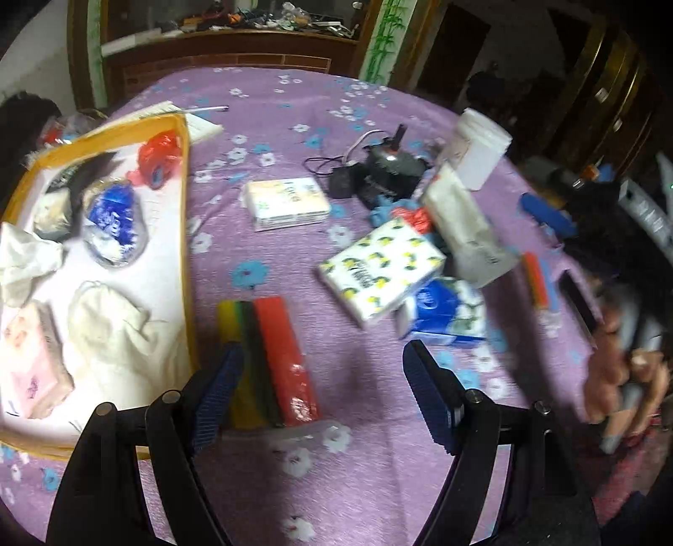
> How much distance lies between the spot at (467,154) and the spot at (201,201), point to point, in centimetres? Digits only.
33.9
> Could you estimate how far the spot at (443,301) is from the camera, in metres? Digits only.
0.179
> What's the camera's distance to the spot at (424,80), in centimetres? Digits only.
298.6
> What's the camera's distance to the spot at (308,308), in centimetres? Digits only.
18.4
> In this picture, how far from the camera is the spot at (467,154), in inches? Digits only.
11.6
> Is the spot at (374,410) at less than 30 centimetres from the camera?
Yes
